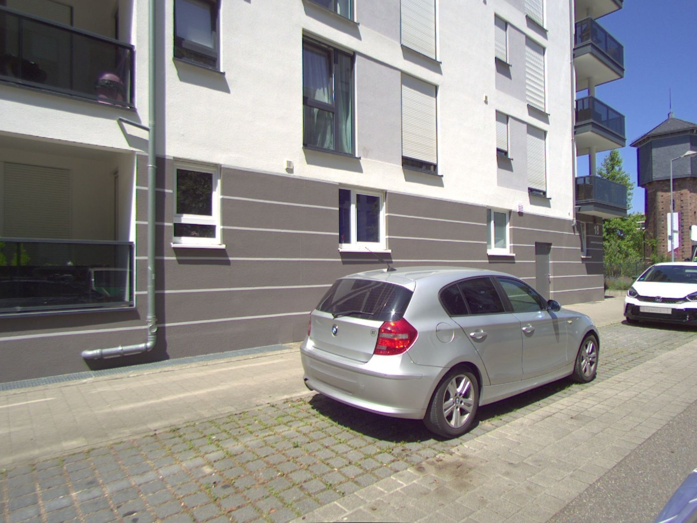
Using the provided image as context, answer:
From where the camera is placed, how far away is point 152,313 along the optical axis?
646 cm

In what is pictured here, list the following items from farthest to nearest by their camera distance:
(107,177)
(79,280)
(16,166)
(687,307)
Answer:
(687,307), (107,177), (16,166), (79,280)

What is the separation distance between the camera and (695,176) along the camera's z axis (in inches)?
1886

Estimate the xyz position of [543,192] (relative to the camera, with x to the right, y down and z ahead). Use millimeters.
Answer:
(6723, -2286, 14672)

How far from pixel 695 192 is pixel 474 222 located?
51117mm

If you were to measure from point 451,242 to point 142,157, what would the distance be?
24.5ft

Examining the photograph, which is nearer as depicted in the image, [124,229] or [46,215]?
[124,229]

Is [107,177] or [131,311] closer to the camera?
[131,311]

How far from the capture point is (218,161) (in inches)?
287

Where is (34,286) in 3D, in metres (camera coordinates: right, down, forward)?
(-4.12, 0.32, 5.80)

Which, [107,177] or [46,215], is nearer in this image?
[46,215]

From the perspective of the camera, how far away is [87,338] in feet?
19.8

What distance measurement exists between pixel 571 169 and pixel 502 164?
4.65 m

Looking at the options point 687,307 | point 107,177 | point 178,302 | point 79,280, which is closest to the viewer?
point 79,280

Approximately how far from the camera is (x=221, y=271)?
725cm

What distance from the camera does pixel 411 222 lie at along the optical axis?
10.2 m

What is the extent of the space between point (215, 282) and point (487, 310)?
453 centimetres

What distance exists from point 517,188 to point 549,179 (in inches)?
88.0

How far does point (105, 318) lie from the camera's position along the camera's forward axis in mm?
6186

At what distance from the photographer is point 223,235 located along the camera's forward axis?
286 inches

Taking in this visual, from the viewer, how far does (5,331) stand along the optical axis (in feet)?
18.1

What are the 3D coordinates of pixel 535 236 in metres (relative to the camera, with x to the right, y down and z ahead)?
(6.08, -0.80, 13.87)

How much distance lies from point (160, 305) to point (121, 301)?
530 mm
